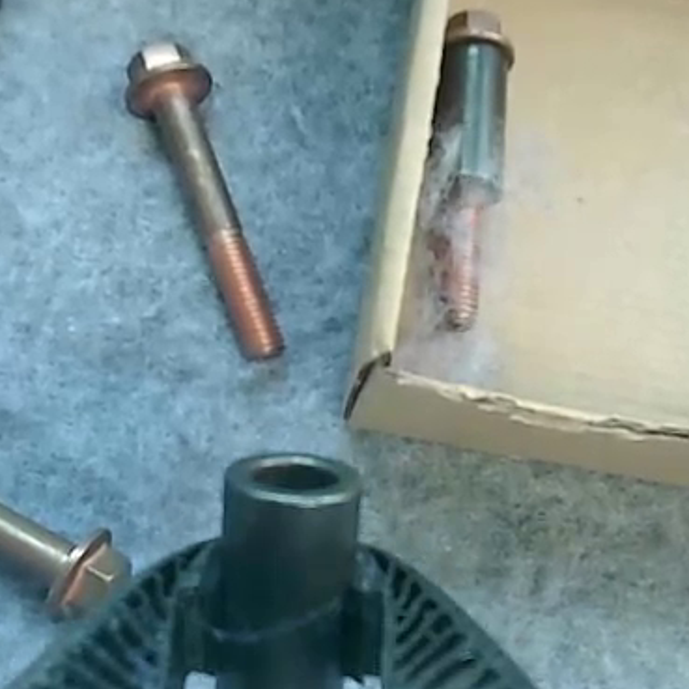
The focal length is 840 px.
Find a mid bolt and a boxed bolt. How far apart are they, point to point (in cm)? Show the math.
Mid bolt: at (204, 193), depth ≈ 19.0 cm
Boxed bolt: at (471, 127), depth ≈ 18.8 cm
Gap in the image plane ≈ 6.1 cm
Depth gap = 19.0 − 18.8 = 0.2 cm
Straight-line distance = √(gap in the image plane² + depth gap²) = √(6.1² + 0.2²) = 6.1 cm
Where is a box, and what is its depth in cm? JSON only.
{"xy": [605, 435], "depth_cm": 14.8}
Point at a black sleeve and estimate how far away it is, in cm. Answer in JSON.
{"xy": [290, 510], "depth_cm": 10.9}
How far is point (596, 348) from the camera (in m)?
0.198
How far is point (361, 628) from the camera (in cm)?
11.6
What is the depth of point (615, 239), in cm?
20.5
